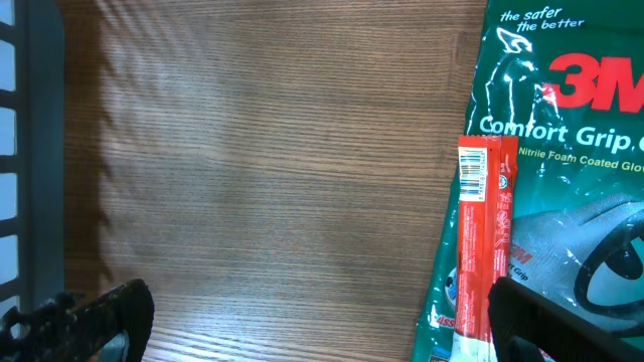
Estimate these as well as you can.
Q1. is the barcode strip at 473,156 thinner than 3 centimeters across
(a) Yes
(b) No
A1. (a)

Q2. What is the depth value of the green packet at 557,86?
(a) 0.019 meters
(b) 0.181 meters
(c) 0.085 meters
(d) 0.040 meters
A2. (b)

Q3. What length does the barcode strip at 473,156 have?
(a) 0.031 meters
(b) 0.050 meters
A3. (a)

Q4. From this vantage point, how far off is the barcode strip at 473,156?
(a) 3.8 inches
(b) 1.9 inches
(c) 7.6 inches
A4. (c)

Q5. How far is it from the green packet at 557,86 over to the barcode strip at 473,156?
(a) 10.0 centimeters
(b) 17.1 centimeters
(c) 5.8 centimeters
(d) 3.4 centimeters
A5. (c)

